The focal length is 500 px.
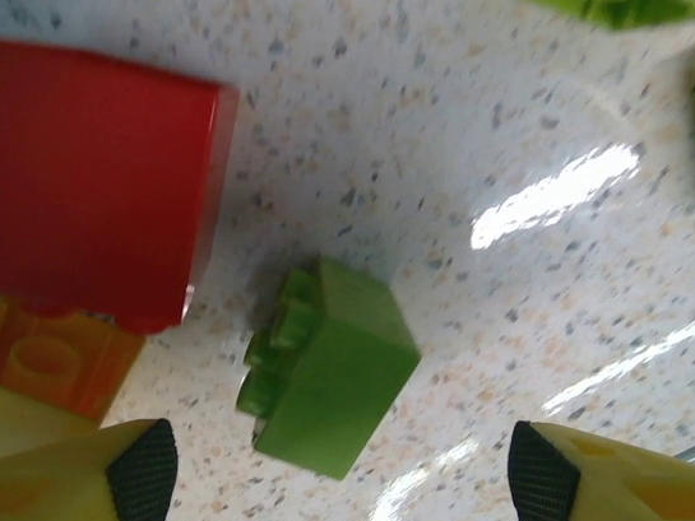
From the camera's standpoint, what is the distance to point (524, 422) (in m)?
0.09

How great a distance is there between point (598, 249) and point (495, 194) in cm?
3.0

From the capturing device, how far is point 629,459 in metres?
0.07

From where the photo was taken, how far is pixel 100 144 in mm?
70

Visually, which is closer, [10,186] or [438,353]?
[10,186]

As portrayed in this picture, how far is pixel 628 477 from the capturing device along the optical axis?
0.07 meters

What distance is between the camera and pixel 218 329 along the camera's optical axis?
116 mm

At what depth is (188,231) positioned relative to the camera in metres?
0.07

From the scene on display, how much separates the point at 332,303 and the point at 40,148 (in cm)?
5.1

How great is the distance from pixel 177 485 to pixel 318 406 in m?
0.07

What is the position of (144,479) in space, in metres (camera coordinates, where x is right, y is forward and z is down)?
(-0.033, 0.079, 0.036)

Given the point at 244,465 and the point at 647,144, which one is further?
the point at 244,465

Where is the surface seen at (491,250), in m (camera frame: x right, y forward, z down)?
(0.033, 0.116, -0.002)

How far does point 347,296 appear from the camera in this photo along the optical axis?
9.7 cm

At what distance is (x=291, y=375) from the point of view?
0.09 meters

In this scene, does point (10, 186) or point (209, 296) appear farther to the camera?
point (209, 296)

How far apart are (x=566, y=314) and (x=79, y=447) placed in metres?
0.11

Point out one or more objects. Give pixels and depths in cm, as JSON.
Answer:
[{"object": "red brick", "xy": [95, 176], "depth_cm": 7.1}, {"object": "small green brick", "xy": [329, 367], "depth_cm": 8.6}, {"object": "orange brick", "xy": [43, 361], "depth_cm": 9.3}]
